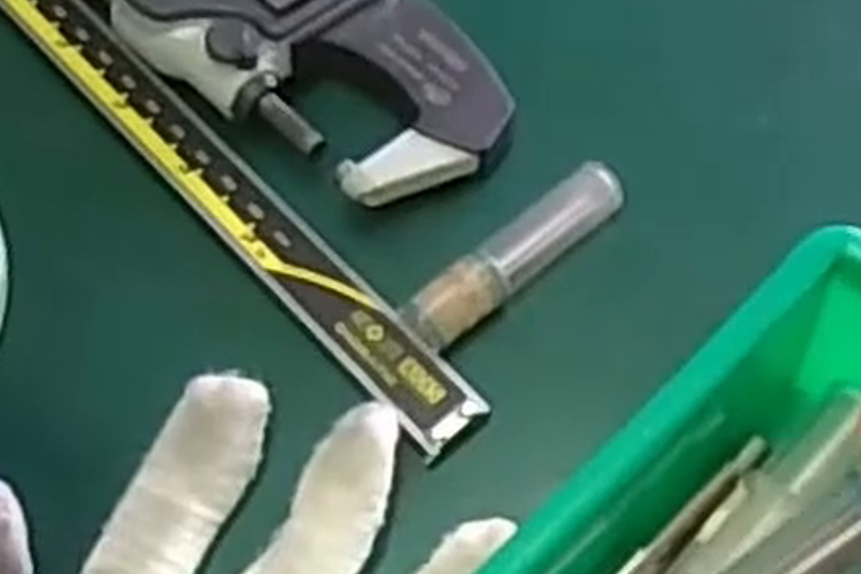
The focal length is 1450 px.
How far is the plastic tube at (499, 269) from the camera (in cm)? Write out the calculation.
Edge pixels: (416, 333), (617, 175)
True size ≈ 5.6 cm
Size in the image = √((617 - 416)² + (333 - 175)²) = 256 px
Distance from the camera = focal length · true size / size in the image = 1450 · 5.6 / 256 = 31.7 cm
